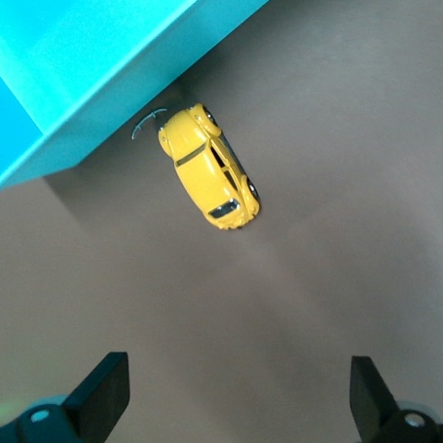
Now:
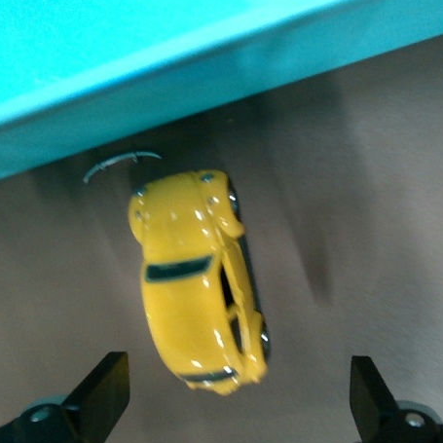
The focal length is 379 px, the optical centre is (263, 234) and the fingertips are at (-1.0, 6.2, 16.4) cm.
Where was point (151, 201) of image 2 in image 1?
[168, 129]
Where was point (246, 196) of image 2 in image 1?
[218, 114]
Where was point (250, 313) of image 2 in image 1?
[236, 171]
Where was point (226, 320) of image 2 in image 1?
[222, 173]
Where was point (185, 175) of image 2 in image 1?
[181, 111]
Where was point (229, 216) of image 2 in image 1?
[210, 124]
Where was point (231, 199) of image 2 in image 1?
[208, 116]
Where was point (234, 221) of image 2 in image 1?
[213, 127]
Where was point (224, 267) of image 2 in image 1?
[213, 147]
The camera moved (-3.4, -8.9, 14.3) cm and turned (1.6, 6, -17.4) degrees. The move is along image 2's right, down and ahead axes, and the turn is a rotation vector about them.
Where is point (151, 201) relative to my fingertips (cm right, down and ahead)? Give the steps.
In image 1: (168, 129)
Lens distortion: small
With the camera's turn undone = (168, 129) rotated by (-1.6, -6, 17.4) degrees = (162, 107)
Parallax in y = 107 - 201 = -94 px
Pixels from centre = 107 - 234 = -127 px
Depth = (focal length * move down - pixels from centre * move ahead) / parallax = (379 * (-8.9) - (-127) * 14.3) / (-94) = (-3373.1 - (-1816.1)) / (-94) = -1557 / (-94) = 16.6 cm
Right of the camera = (x - centre x) * depth / focal length = (151 - 263) * 16.6 / 379 = -4.9 cm
Down from the camera = (y - centre y) * depth / focal length = (201 - 234) * 16.6 / 379 = -1.4 cm
From the fingertips = (right, down, depth) - fingertips = (-4.9, -1.4, 16.6) - (-1.0, 6.2, 16.4) = (-3.9, -7.6, 0.2) cm
Between the fingers? no
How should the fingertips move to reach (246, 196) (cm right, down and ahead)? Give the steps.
In image 1: (218, 114)
Lens distortion: small
With the camera's turn undone = (218, 114) rotated by (-1.6, -6, 17.4) degrees = (215, 110)
Parallax in y = 110 - 196 = -86 px
Pixels from centre = 110 - 234 = -124 px
Depth = (focal length * move down - pixels from centre * move ahead) / parallax = (379 * (-8.9) - (-124) * 14.3) / (-86) = (-3373.1 - (-1773.2)) / (-86) = -1599.9 / (-86) = 18.6 cm
Right of the camera = (x - centre x) * depth / focal length = (246 - 263) * 18.6 / 379 = -0.8 cm
Down from the camera = (y - centre y) * depth / focal length = (196 - 234) * 18.6 / 379 = -1.9 cm
From the fingertips = (right, down, depth) - fingertips = (-0.8, -1.9, 18.6) - (-1.0, 6.2, 16.4) = (0.2, -8.1, 2.2) cm
Between the fingers? no
